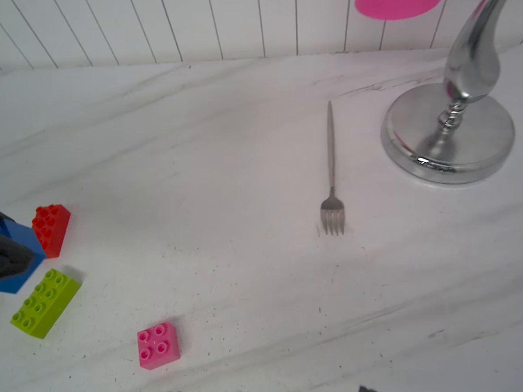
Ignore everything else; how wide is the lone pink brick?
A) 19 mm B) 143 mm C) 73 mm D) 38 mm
D) 38 mm
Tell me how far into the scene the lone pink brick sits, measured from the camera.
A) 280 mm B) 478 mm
A) 280 mm
